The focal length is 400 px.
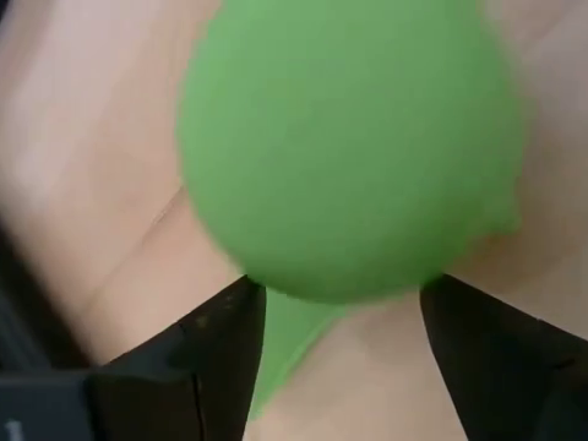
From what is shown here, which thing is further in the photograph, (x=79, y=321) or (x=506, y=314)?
(x=79, y=321)

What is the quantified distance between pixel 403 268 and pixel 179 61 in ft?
0.34

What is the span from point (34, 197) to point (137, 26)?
0.09m

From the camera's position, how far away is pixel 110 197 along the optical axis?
0.500 feet

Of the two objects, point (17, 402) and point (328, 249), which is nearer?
point (17, 402)

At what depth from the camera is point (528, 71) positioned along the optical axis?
93 mm

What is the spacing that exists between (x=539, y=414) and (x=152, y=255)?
5.03 inches

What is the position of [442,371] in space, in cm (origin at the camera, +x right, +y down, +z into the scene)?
(3.6, 3.6, 9.3)

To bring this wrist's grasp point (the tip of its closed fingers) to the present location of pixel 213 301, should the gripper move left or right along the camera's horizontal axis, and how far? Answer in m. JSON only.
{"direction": "left", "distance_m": 0.032}

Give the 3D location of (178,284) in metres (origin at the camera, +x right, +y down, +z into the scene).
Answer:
(-0.042, 0.023, 0.145)

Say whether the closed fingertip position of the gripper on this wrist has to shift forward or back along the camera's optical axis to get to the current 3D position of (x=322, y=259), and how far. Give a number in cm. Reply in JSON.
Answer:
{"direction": "back", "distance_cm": 3.2}

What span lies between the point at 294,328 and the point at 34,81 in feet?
0.46

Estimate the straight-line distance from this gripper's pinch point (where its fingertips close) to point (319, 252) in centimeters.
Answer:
3.7

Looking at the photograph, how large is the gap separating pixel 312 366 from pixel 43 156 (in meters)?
0.14

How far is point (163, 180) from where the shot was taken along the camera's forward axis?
14.1 centimetres

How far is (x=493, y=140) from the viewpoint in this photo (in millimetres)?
69

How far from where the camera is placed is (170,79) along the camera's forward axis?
0.13 meters

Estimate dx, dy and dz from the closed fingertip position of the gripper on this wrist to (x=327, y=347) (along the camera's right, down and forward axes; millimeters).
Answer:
(-4, 20, 15)

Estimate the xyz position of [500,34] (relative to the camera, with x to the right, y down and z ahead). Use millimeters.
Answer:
(50, -45, 94)

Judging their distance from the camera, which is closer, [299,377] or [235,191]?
[235,191]

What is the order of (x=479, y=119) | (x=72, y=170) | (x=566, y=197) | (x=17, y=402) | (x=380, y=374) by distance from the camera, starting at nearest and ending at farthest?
1. (x=17, y=402)
2. (x=479, y=119)
3. (x=566, y=197)
4. (x=380, y=374)
5. (x=72, y=170)

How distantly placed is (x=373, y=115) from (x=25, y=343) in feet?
0.56

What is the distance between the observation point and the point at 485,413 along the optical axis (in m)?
0.07

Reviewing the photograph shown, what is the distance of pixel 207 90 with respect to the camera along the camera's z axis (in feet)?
0.26

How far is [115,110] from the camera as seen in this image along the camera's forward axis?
0.15 metres

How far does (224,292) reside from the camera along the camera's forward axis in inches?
3.63

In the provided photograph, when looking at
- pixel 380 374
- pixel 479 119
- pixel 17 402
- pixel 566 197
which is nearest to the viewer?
pixel 17 402
